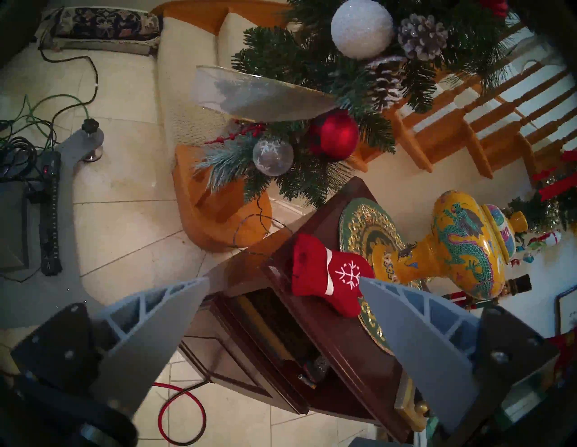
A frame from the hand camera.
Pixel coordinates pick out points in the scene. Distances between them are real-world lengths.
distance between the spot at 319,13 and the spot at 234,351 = 0.538m
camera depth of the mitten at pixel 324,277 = 0.211m
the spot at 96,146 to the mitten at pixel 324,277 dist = 0.894m
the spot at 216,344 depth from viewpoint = 0.410m
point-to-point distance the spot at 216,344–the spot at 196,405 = 0.462m
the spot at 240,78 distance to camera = 0.277m
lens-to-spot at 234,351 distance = 0.371m
